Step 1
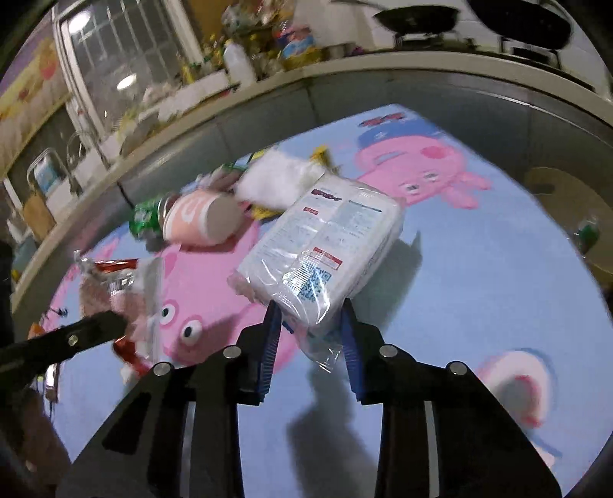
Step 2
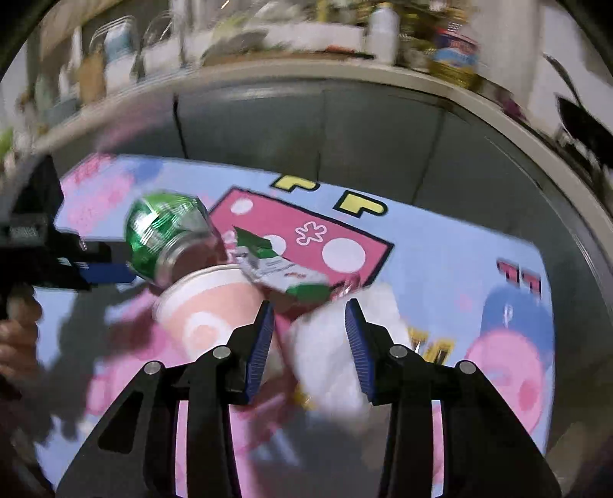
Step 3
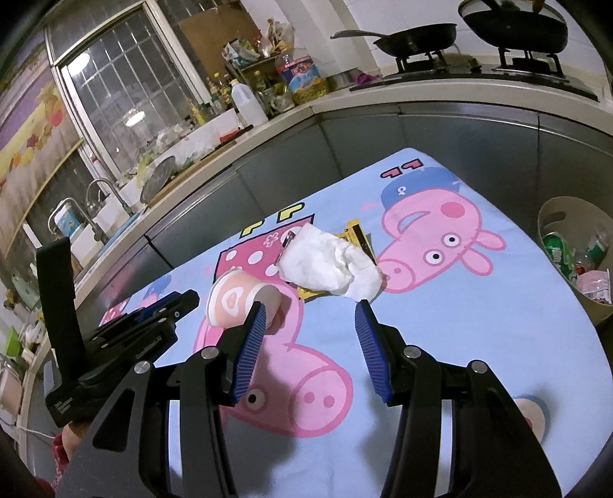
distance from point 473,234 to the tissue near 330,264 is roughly 17.5 cm
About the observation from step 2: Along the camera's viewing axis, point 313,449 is 12.2 cm out.
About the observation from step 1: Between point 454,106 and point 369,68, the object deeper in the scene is point 369,68.
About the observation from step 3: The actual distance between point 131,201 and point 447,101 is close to 132.6 cm.
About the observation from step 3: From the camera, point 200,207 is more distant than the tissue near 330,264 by 45.1 cm.
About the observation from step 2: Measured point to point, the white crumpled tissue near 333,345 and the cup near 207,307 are 8.6 cm apart.
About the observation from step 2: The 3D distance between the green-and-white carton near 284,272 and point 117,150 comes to 70.0 cm.
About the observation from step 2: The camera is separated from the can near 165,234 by 17.4 cm.
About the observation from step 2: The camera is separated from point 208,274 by 15.6 cm.
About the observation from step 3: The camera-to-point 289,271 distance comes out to 28.2 cm.
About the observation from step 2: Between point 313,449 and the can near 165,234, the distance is 20.6 cm.
